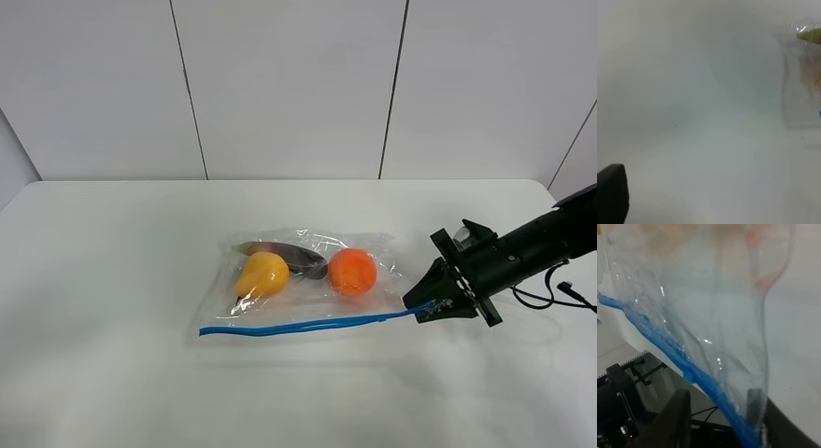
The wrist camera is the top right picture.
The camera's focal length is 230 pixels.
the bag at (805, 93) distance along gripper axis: 32 centimeters
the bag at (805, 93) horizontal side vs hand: right
